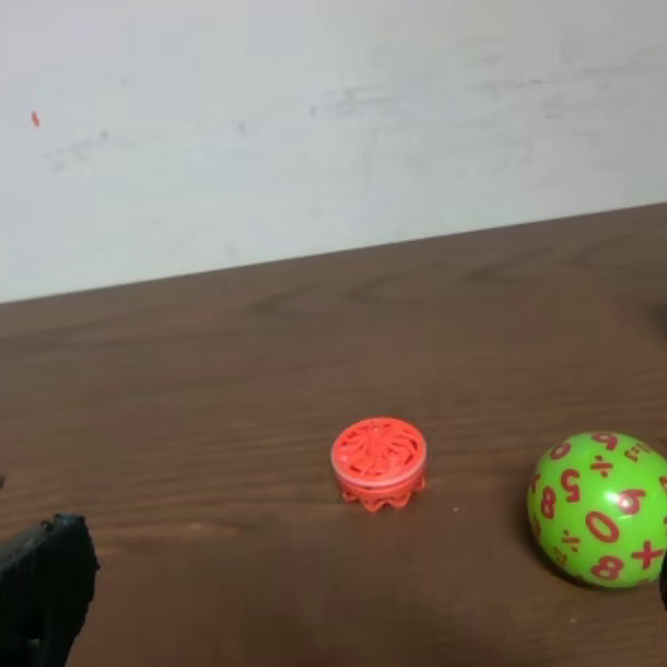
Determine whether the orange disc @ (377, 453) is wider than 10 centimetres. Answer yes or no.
No
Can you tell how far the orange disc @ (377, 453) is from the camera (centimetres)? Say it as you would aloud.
Thirty-two centimetres
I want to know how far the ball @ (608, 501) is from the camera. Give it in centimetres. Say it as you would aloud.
Twenty-three centimetres
